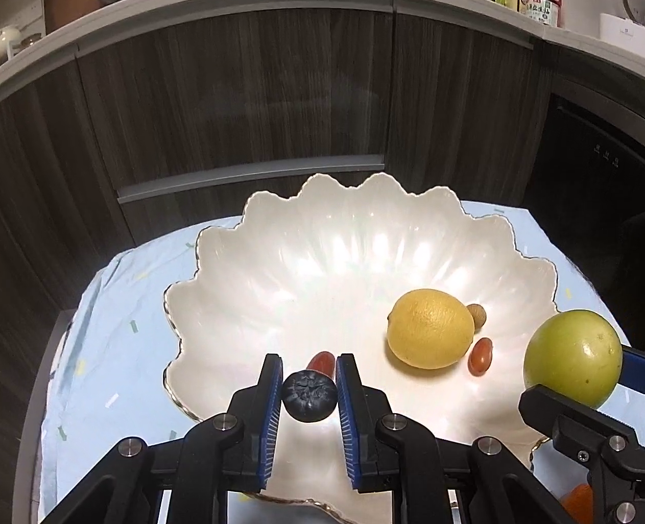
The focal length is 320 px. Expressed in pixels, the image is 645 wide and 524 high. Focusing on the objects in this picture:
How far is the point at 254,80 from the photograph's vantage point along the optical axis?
19.15 inches

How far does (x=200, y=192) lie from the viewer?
1.992 feet

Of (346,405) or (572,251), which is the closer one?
(346,405)

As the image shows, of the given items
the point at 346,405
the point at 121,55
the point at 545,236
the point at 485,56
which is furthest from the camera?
the point at 485,56

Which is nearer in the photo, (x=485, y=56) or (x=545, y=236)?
(x=545, y=236)

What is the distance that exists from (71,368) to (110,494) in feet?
0.73

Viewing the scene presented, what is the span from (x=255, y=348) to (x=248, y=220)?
0.342 feet

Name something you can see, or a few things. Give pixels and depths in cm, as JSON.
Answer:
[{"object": "small dark blueberry", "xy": [309, 395], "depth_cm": 10.8}, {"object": "shiny white bowl", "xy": [261, 263], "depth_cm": 25.5}, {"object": "bumpy lemon", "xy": [430, 328], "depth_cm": 18.3}]

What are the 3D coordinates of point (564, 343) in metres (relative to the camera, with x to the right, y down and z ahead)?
(0.093, 0.029, 0.090)

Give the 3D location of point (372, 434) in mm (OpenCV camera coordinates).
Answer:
(14, 45, 73)

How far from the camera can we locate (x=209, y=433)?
6.9 centimetres

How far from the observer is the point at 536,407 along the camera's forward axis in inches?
3.55

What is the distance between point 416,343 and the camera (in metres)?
0.19

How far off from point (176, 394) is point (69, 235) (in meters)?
0.72

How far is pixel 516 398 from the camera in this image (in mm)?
171

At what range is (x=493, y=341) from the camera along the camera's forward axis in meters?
0.22

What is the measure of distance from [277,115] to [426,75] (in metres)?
0.31

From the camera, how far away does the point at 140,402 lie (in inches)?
7.21
